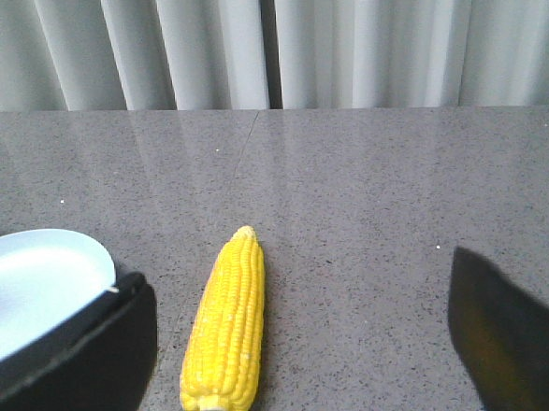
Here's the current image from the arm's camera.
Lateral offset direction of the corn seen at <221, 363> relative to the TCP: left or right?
left
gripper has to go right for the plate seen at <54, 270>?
No
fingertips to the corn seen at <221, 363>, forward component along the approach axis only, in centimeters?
13.6
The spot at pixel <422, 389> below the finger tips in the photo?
Yes
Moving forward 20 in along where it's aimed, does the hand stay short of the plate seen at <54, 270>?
No
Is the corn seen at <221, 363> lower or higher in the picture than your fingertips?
Lower
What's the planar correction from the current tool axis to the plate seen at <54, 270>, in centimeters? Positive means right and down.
(-23.1, 16.5)
